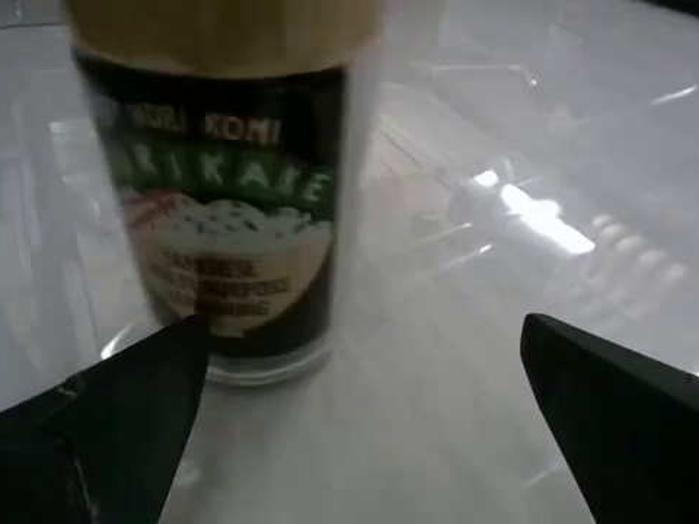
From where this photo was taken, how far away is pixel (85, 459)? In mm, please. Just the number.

60

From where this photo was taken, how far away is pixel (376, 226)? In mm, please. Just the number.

189

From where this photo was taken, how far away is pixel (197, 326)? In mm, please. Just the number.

99

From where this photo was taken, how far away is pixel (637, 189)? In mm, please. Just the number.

225

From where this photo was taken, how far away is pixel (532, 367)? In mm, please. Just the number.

104

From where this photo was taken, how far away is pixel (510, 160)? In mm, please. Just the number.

236

